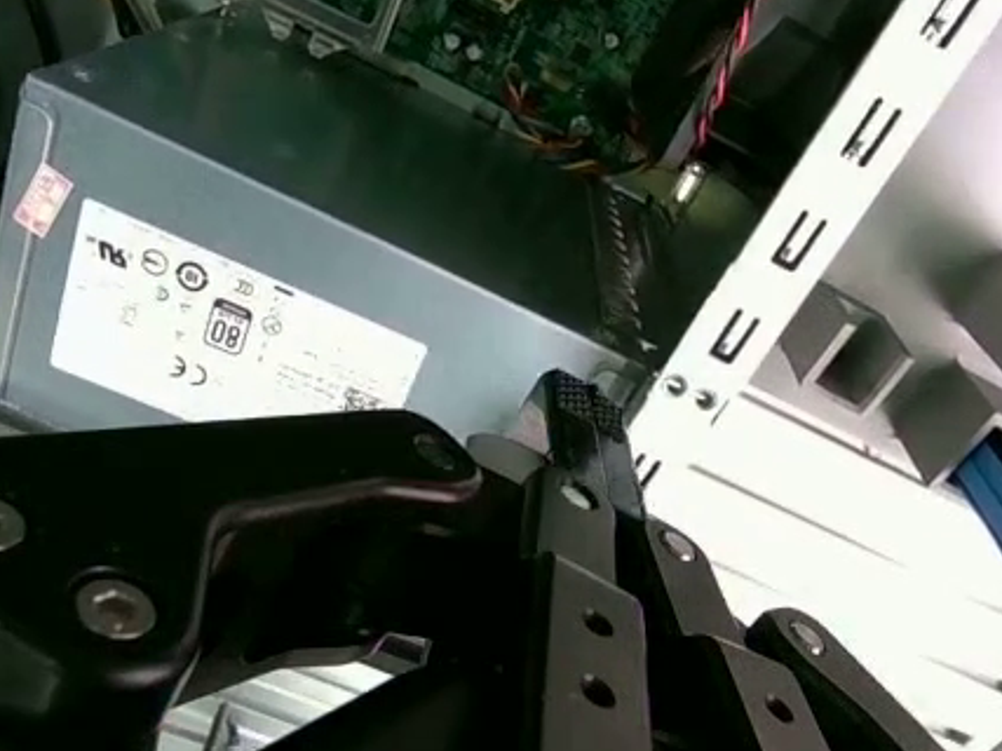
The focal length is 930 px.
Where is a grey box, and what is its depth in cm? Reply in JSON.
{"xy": [327, 177], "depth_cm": 20.8}
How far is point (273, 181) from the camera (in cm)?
19.2
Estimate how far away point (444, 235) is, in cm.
21.3
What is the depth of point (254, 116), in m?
0.218
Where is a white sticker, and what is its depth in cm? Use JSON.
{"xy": [172, 327], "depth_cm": 20.6}
